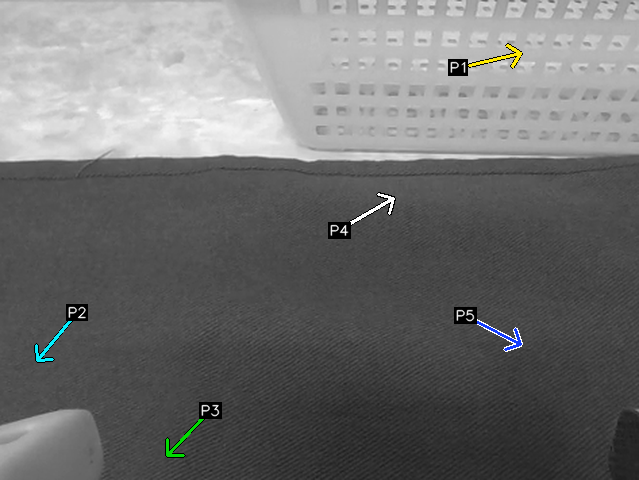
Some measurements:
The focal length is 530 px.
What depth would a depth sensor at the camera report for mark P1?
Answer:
0.20 m.
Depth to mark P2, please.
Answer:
0.20 m.
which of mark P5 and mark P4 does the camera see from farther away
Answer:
Mark P4.
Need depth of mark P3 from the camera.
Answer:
0.17 m.
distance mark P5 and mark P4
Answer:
0.09 m.
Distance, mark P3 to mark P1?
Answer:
0.19 m.
